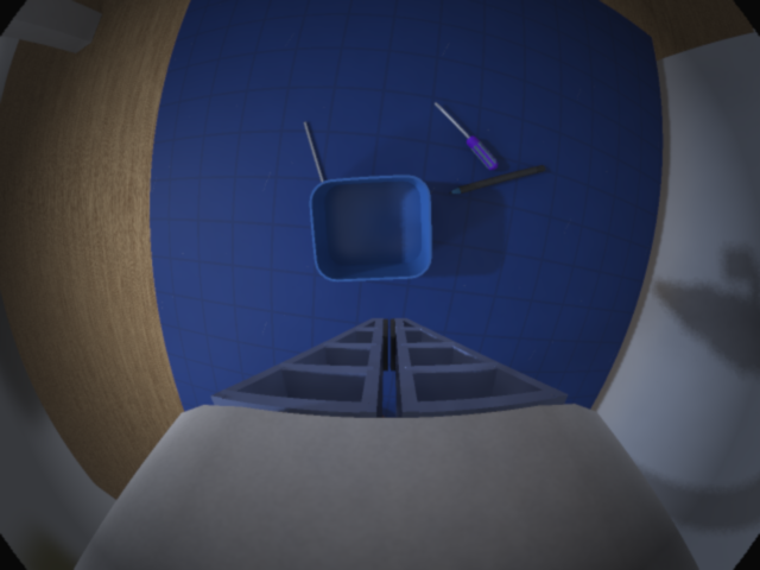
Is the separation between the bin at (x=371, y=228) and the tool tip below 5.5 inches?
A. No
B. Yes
A
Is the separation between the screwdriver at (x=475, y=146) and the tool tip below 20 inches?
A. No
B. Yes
B
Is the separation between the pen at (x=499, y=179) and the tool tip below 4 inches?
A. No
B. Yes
A
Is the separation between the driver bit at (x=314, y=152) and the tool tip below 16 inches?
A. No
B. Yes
B
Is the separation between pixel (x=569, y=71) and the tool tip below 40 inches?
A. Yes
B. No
A
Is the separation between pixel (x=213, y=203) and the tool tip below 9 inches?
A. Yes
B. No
B
